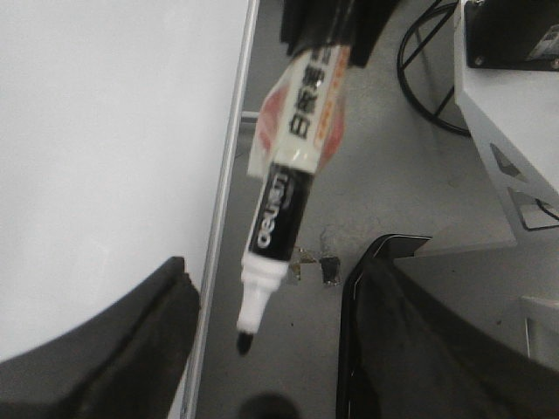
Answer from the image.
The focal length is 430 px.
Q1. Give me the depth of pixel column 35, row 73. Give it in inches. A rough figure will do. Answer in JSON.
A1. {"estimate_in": 12}

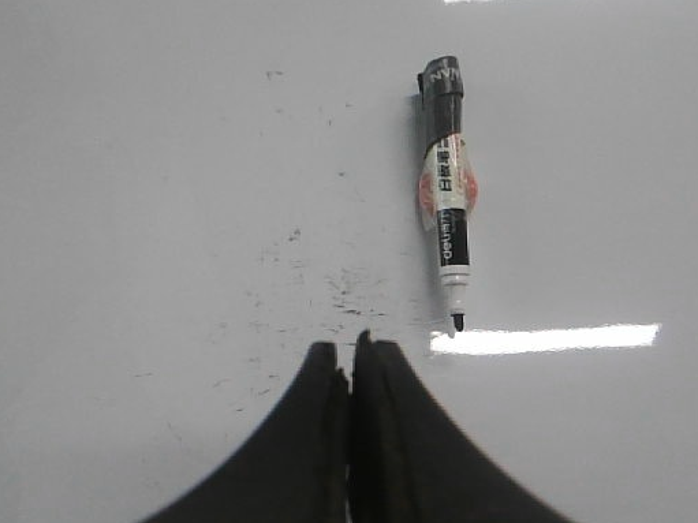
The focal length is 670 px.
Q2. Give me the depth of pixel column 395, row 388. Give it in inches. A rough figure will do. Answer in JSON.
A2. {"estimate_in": 4}

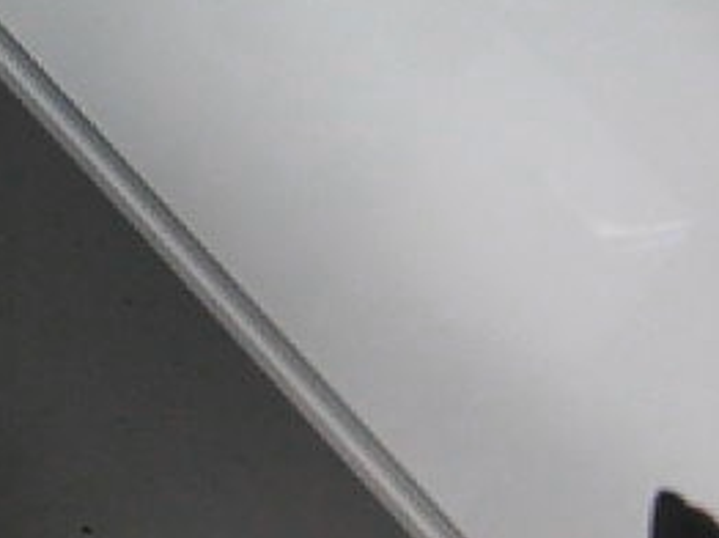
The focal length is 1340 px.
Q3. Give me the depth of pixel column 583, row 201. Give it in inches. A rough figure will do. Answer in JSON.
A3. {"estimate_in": 14}

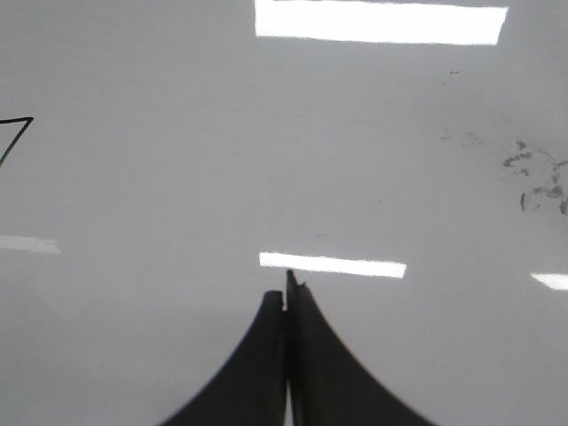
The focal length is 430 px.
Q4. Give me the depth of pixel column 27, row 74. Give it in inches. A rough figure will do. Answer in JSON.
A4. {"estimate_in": 14}

